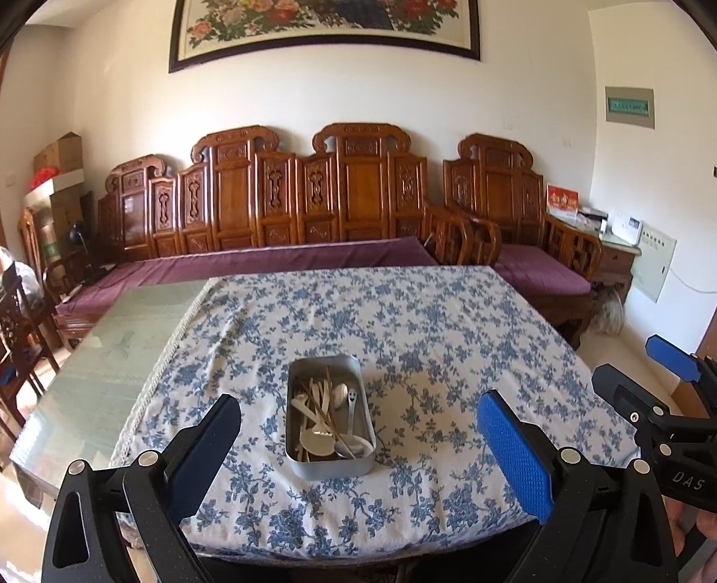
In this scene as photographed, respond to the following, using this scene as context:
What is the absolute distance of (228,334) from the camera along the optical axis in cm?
64.8

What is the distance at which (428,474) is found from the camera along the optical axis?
13.99 inches

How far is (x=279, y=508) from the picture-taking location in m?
0.305

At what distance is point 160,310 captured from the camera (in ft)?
2.449

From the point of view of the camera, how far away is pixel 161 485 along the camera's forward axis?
0.056m

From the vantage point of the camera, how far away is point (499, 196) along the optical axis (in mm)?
1566

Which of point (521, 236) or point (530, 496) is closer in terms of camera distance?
point (530, 496)

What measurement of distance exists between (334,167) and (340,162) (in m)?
0.044

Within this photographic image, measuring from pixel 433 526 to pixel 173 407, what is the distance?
48.4 cm

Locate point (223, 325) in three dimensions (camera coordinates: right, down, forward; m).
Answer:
(-0.340, 0.081, 0.686)

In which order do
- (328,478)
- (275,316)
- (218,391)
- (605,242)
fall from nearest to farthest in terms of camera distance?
(328,478) → (218,391) → (275,316) → (605,242)

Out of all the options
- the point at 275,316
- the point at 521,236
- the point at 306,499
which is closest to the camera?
the point at 306,499

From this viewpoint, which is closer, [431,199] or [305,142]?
[305,142]

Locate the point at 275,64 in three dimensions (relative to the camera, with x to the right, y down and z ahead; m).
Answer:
(-0.458, -1.275, 1.241)

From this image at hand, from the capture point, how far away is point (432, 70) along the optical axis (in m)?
1.311

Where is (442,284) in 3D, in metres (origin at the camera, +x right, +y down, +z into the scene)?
(0.256, -0.022, 0.883)

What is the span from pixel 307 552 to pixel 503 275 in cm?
120.0

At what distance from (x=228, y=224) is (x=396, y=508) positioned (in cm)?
156.6

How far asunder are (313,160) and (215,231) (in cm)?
67.1

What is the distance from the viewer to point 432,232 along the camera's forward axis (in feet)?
4.804

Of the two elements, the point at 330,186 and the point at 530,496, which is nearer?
the point at 530,496

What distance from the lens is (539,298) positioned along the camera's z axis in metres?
1.128

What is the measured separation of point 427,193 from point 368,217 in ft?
1.171
